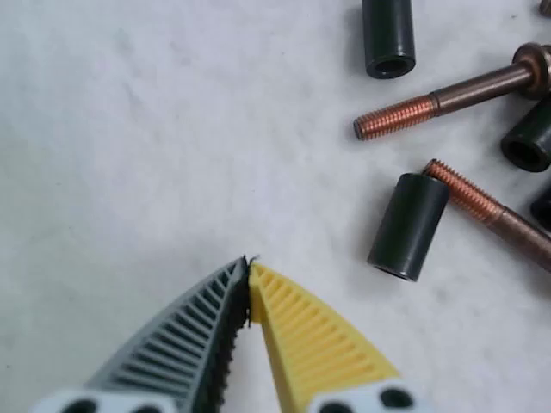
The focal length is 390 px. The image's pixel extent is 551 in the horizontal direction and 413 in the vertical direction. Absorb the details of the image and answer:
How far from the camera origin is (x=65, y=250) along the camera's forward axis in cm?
15.8

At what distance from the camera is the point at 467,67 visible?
161 millimetres

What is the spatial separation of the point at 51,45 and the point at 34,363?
136 mm

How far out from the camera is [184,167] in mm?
160

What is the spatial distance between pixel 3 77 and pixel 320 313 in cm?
17.3

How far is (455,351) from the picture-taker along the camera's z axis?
142 mm

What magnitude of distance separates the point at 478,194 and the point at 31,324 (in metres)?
0.177

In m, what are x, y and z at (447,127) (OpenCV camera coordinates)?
(0.069, -0.032, 0.157)

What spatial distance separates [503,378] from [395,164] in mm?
88

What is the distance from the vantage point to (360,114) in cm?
16.3

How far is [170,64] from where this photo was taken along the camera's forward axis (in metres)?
0.169

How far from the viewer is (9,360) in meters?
0.151

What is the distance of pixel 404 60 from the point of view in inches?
6.00

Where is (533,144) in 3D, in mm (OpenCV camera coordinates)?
(93, -23, 142)

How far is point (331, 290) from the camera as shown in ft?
0.487

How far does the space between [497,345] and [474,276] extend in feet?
0.085

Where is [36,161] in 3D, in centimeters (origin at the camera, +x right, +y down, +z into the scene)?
(-10.2, -2.0, 16.6)

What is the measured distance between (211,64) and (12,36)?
9.5 centimetres
